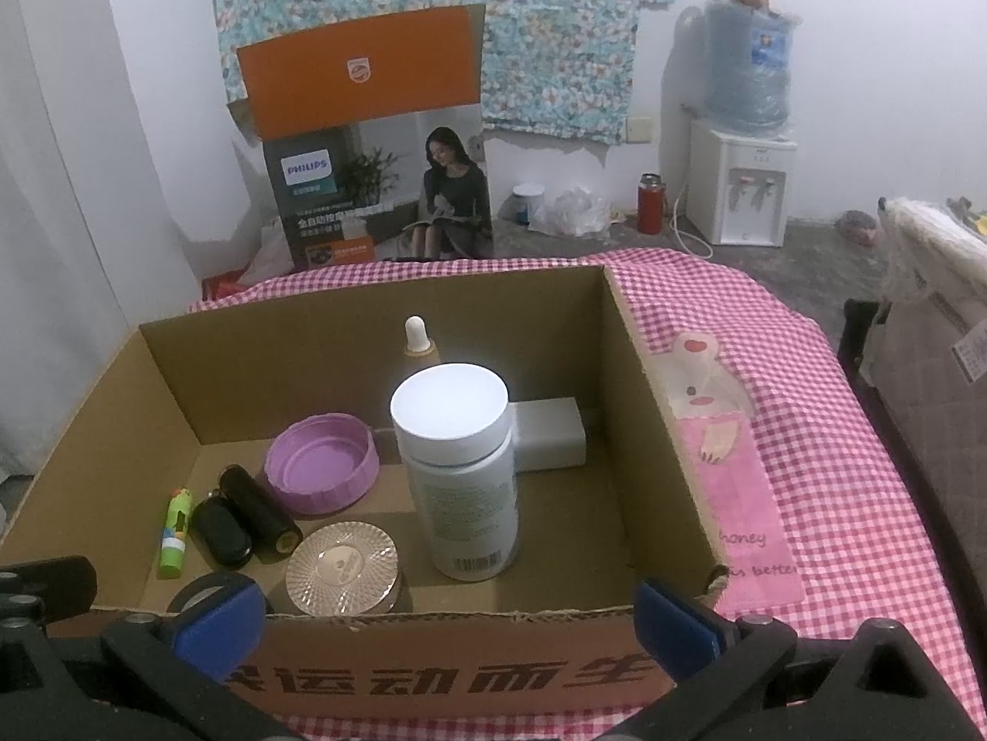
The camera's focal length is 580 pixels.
The bottle near (448, 411) — how wide is it in reality?
4.8 cm
Ranking the bottle near (448, 411) and the purple bowl near (324, 460) by distance from the camera, which comes out farther?
The purple bowl
Camera-to-cardboard box near (194, 394) range?
37.6 cm
